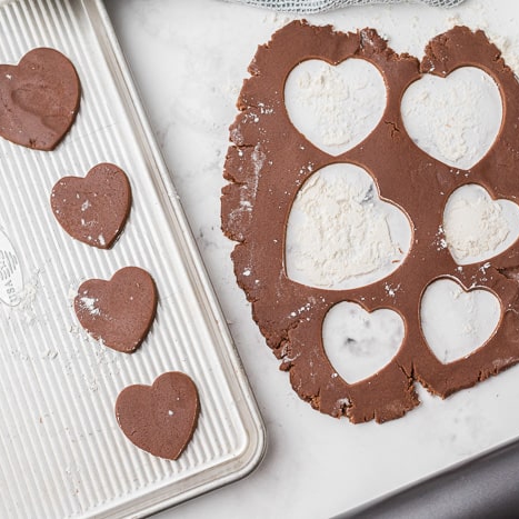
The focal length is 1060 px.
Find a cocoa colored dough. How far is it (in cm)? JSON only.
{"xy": [421, 192], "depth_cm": 74.2}
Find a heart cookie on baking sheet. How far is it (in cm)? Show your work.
Position in the image: (160, 415)
Endpoints: (130, 440), (193, 385)
Apparent size = √((193 − 130)² + (440 − 385)²) = 84 px
Actual size ≈ 5.7 cm
Distance from the camera = focal length × actual size / apparent size = 1060 × 5.7 / 84 = 71.9 cm
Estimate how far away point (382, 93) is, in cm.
75.0
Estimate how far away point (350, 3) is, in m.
0.75
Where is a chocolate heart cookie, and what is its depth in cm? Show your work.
Position in the image: (118, 308)
Endpoints: (88, 331), (153, 280)
Apparent size = √((153 − 88)² + (331 − 280)²) = 83 px
Actual size ≈ 5.7 cm
Distance from the camera = focal length × actual size / apparent size = 1060 × 5.7 / 83 = 72.8 cm
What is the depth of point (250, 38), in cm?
75.0
